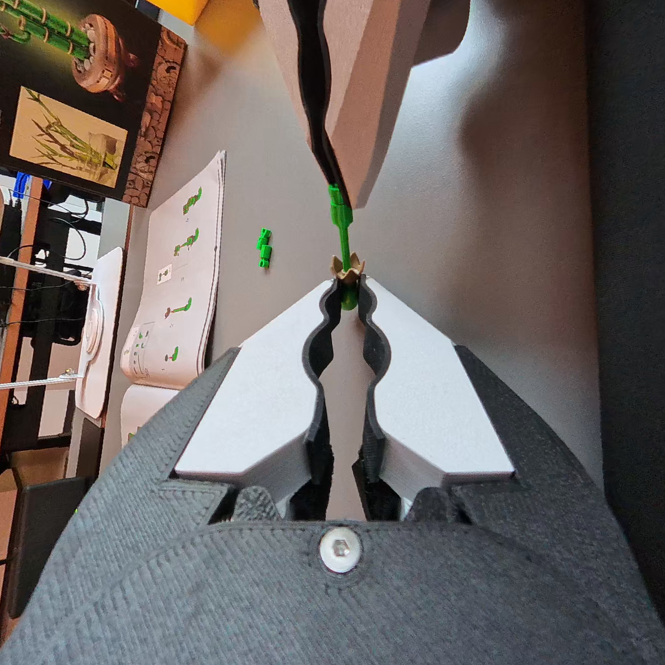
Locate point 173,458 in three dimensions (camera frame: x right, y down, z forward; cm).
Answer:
(-3.0, 2.4, 7.1)

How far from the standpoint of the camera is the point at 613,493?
0.081 m

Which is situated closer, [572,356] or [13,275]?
[572,356]

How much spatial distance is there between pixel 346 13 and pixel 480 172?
7.0 cm

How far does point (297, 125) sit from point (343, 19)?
142 mm

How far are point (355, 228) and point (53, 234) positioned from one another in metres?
1.711

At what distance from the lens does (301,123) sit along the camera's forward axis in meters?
0.111

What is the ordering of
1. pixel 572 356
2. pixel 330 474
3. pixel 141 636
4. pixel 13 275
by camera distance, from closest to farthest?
pixel 141 636 → pixel 572 356 → pixel 330 474 → pixel 13 275

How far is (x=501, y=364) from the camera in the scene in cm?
11.4

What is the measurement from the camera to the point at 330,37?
0.282ft

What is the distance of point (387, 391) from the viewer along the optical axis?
0.267 feet

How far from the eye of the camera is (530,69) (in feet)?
0.365

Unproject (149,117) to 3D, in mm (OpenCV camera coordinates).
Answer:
(-201, -241, 379)

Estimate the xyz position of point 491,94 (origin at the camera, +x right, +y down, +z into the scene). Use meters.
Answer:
(0.061, -0.091, 0.121)

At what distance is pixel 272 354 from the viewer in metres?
0.094

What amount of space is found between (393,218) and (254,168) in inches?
5.61

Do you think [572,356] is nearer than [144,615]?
No

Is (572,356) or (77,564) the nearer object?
(77,564)

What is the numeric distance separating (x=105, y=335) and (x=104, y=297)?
68 millimetres

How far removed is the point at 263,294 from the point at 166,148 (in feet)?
0.941

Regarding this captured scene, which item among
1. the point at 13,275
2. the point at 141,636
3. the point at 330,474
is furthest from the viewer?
the point at 13,275

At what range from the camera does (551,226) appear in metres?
0.105

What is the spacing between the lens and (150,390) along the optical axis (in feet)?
1.109
